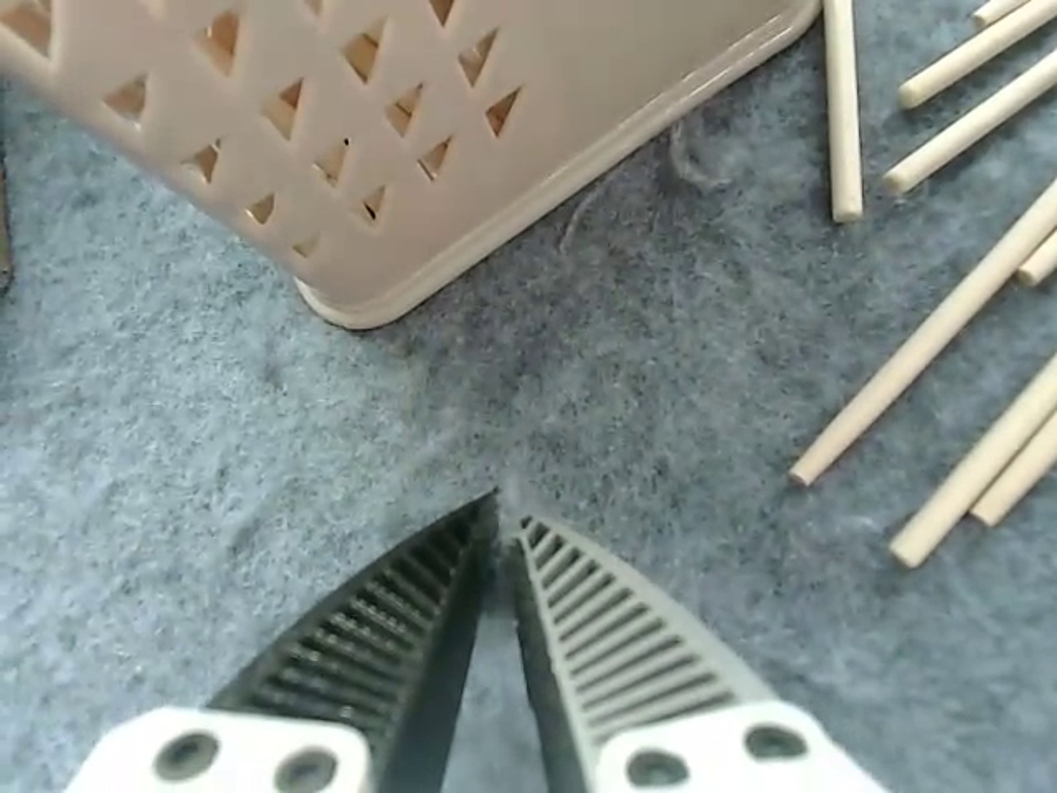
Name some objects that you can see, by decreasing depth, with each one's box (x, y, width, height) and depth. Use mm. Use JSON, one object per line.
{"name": "wooden stick", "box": [824, 0, 40, 223], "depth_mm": 155}
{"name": "wooden stick", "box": [898, 0, 159, 109], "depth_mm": 152}
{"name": "wooden stick", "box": [884, 51, 173, 144], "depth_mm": 147}
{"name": "wooden stick", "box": [791, 180, 266, 304], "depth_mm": 139}
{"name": "wooden stick", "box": [1017, 233, 40, 54], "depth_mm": 137}
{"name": "beige plastic basket", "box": [0, 0, 819, 327], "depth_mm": 134}
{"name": "wooden stick", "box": [890, 355, 167, 213], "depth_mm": 132}
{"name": "wooden stick", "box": [971, 413, 86, 114], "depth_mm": 130}

